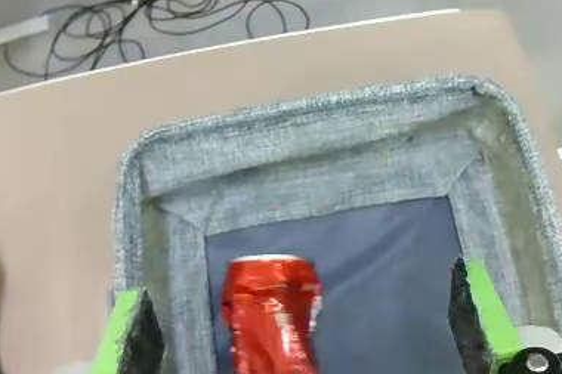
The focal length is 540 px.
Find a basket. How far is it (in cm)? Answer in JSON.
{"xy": [311, 119], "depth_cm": 29.4}
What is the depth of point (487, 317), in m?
0.110
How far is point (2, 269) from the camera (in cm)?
35.2
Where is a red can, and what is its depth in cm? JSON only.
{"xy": [274, 364], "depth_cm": 26.0}
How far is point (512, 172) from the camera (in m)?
0.286
